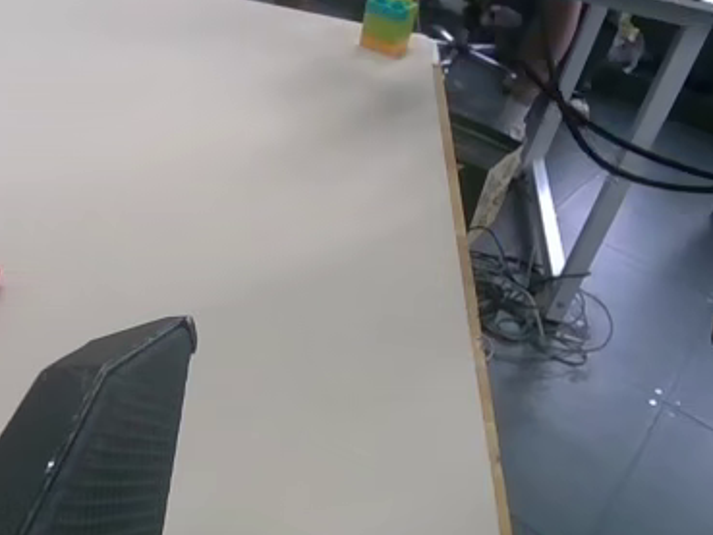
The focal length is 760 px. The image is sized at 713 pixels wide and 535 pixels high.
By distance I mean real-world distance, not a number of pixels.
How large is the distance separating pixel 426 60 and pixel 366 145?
16.3 centimetres

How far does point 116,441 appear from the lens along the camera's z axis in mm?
74

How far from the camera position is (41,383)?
76 mm

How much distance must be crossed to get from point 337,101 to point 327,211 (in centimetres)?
13.2

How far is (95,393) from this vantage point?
7.2 cm

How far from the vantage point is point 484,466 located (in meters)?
0.269

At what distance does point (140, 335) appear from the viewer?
0.298 ft

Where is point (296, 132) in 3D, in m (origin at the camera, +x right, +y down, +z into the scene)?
(-0.035, -0.080, 0.451)

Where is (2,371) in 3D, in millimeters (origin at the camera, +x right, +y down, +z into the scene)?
(-121, 36, 262)

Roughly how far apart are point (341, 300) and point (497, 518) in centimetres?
11.8

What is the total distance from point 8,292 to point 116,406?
0.246m

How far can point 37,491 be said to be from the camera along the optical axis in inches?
2.40

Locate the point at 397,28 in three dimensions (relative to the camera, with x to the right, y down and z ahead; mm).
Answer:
(31, -181, 574)

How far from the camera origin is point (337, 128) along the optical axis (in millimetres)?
464

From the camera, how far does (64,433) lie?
6.7 centimetres

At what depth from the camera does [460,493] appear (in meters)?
0.257
